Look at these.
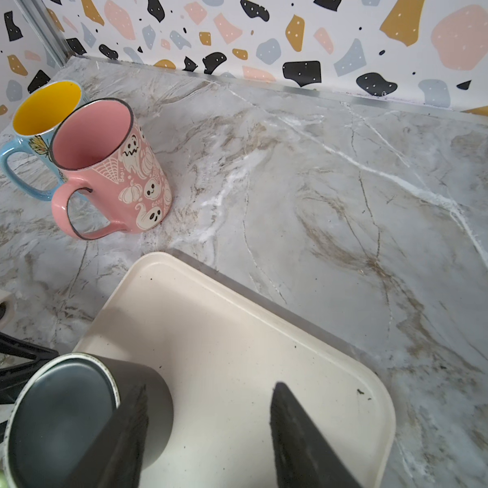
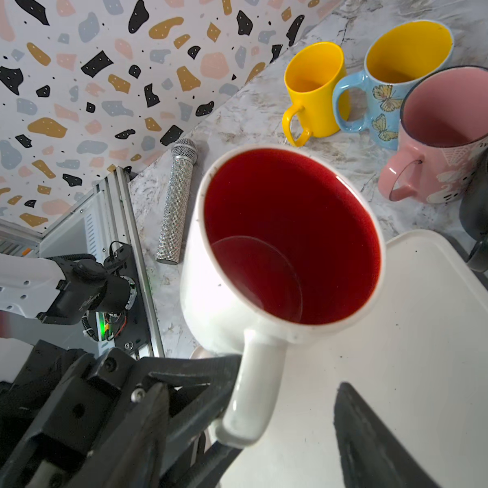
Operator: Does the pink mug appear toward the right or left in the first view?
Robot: left
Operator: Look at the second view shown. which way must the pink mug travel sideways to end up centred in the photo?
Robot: left
